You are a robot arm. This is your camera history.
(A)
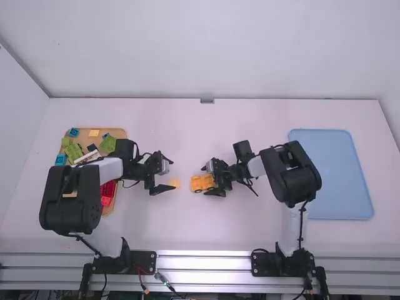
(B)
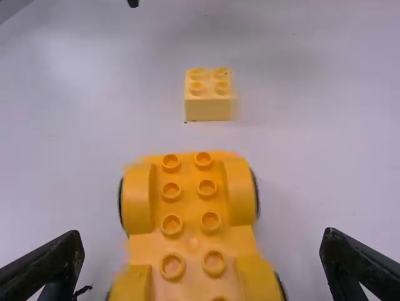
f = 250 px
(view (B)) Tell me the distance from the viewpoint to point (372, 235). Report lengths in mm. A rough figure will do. 118 mm
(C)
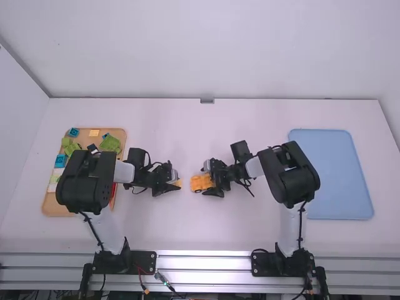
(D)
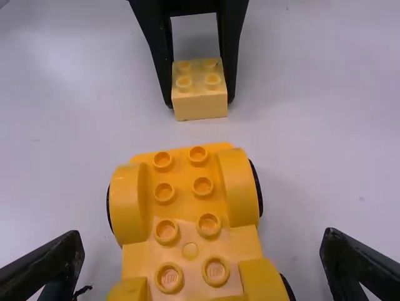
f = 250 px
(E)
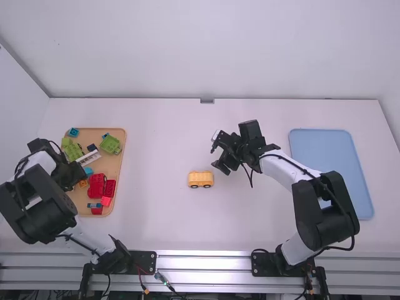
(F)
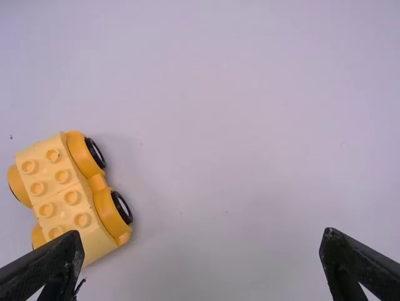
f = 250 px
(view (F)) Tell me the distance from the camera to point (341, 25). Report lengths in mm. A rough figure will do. 264 mm
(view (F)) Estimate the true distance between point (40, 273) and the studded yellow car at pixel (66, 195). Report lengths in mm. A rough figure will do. 93 mm
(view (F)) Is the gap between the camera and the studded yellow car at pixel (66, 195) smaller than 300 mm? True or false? True
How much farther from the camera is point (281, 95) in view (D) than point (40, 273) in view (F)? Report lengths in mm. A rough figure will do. 90 mm
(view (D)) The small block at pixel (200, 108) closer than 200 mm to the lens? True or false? True
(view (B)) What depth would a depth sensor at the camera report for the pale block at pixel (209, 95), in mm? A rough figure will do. 157 mm
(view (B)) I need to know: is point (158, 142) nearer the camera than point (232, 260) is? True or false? False
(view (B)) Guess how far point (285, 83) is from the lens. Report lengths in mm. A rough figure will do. 196 mm
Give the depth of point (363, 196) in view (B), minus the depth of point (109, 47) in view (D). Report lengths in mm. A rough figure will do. -82 mm
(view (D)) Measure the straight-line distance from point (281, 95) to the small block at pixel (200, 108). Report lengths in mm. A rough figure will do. 56 mm
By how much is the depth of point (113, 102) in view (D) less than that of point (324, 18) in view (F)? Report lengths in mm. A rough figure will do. 95 mm
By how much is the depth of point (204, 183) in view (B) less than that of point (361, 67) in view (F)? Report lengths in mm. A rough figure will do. 139 mm
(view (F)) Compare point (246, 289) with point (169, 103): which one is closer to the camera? Point (246, 289)
